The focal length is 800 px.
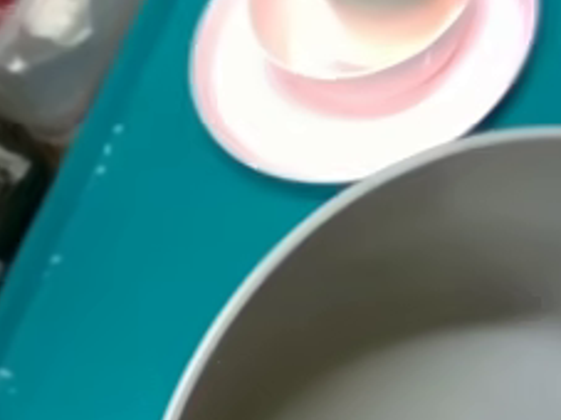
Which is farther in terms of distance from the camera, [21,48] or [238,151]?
[21,48]

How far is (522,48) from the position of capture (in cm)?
42.1

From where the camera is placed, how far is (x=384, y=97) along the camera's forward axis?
435 mm

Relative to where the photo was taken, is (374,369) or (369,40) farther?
(369,40)

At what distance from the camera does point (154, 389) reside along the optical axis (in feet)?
1.393

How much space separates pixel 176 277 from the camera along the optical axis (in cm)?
44.9

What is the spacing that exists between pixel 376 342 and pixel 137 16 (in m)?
0.443

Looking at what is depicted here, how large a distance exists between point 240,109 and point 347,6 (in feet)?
0.319

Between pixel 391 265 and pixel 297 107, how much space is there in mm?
340

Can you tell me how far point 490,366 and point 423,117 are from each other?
0.301 m

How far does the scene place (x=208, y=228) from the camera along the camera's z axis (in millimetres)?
455

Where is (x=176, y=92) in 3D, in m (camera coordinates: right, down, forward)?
(-0.066, -0.074, 0.505)

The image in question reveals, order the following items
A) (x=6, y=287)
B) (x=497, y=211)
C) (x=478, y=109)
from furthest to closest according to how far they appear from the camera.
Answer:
(x=6, y=287) → (x=478, y=109) → (x=497, y=211)

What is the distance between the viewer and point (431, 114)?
16.97 inches

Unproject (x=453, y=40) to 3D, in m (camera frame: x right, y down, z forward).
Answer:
(0.082, -0.082, 0.418)

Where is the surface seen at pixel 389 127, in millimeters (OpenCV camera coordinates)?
(54, -43, 439)

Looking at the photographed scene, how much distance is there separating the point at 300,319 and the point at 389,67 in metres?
0.299

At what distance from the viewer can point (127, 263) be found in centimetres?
46.3

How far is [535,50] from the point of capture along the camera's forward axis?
440 mm

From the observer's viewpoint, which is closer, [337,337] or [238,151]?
[337,337]

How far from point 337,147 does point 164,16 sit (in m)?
0.166

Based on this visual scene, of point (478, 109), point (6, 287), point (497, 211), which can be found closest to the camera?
point (497, 211)

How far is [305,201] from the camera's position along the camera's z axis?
44.4cm
